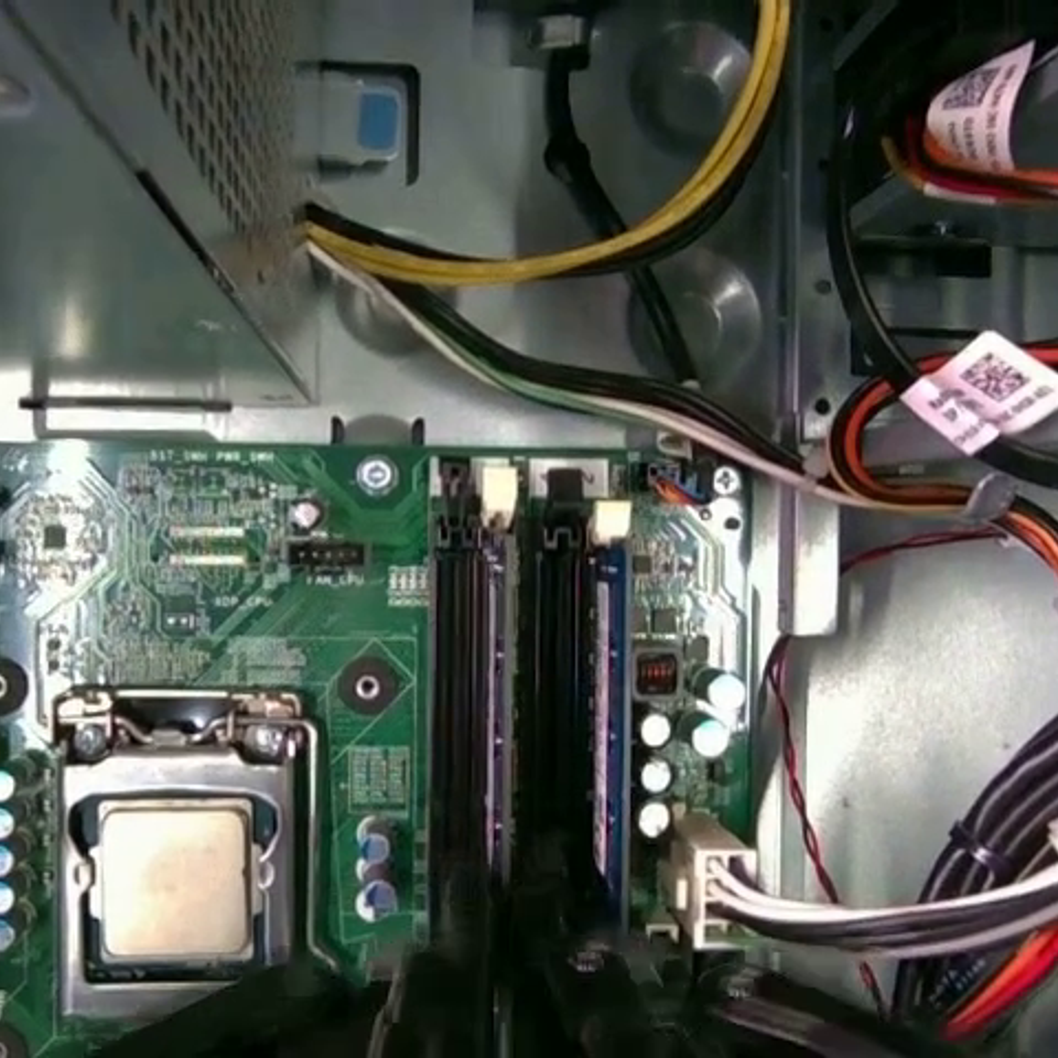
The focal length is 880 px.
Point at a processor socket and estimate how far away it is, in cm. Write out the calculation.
Position in the image: (173, 898)
Edges: (173, 799), (173, 964)
Apparent size = 964 - 799 = 165 px
Physical size ≈ 3.4 cm
Depth = focal length × physical size / apparent size = 880 × 3.4 / 165 = 18.1 cm
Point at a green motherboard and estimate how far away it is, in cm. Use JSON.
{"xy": [89, 695], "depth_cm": 17.4}
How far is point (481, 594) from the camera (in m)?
0.175
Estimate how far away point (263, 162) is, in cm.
11.8
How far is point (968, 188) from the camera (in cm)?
13.0
